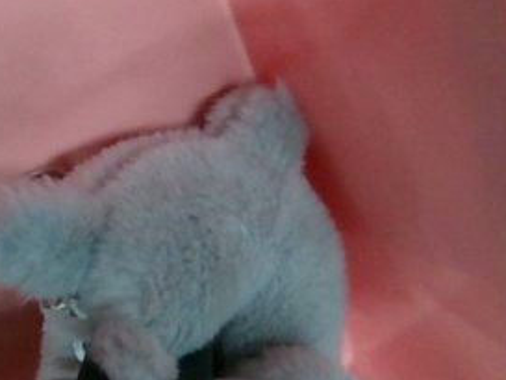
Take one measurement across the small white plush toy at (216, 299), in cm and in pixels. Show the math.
Physical size ≈ 7.2 cm
Edge pixels: (39, 368), (340, 251)
Apparent size = √((340 - 39)² + (368 - 251)²) = 323 px
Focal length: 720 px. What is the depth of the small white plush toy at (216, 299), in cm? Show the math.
Depth = focal length · physical size / apparent size = 720 · 7.2 / 323 = 16.0 cm
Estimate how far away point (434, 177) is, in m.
0.134
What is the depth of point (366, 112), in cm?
14.5
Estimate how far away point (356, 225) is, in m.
0.176
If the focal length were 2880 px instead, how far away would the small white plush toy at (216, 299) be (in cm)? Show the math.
Depth = focal length · physical size / apparent size = 2880 · 7.2 / 323 = 64.2 cm
